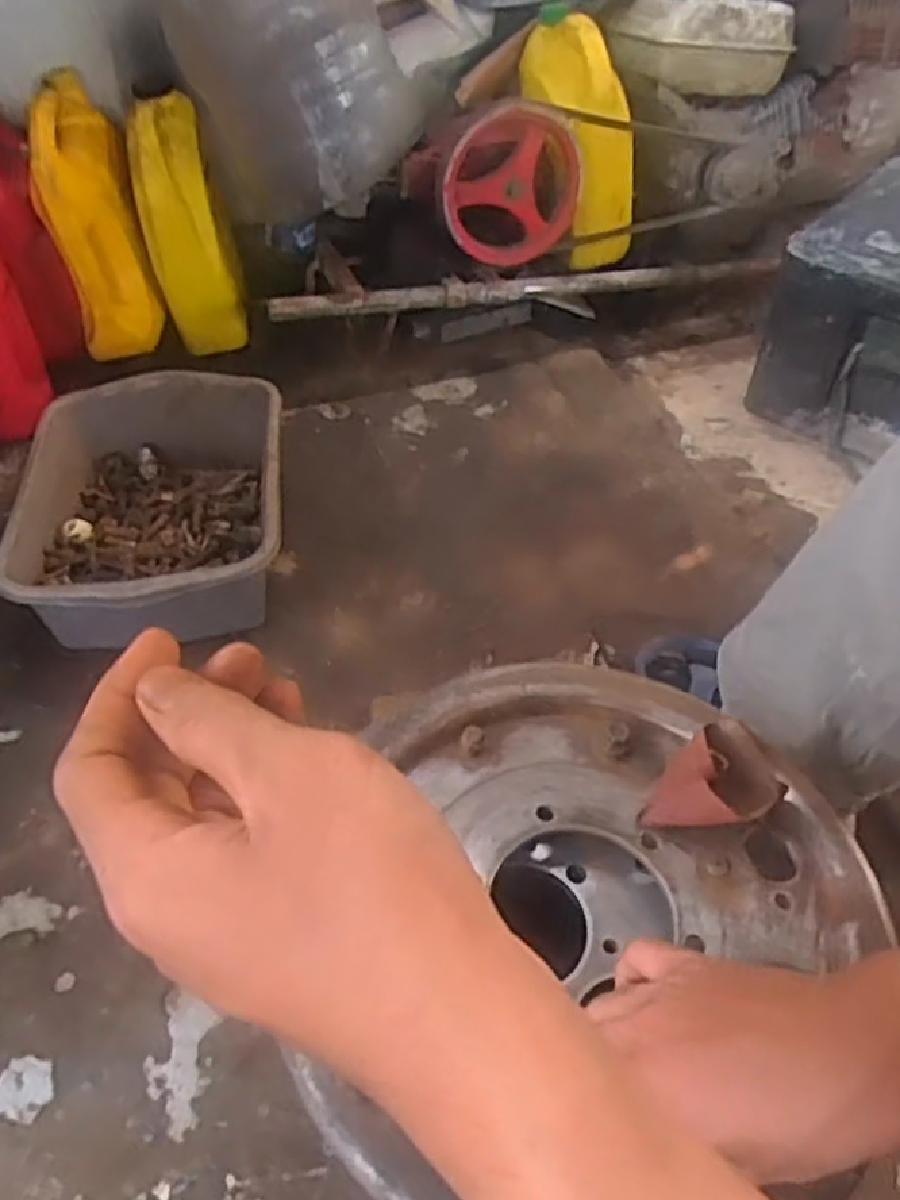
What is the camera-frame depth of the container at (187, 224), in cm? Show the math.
Edges: (148, 98), (222, 353)
Actual size parallel to the image plane ≈ 34.6 cm
Size in the image = √((222 − 148)² + (353 − 98)²) = 266 px
Focal length ≈ 910 px
Depth = focal length × actual size / size in the image = 910 × 34.6 / 266 = 118.4 cm
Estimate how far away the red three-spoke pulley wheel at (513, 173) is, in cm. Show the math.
Edges: (511, 99), (511, 269)
Actual size parallel to the image plane ≈ 20.7 cm
Size in the image = 269 − 99 = 170 px
Depth = focal length × actual size / size in the image = 910 × 20.7 / 170 = 110.8 cm
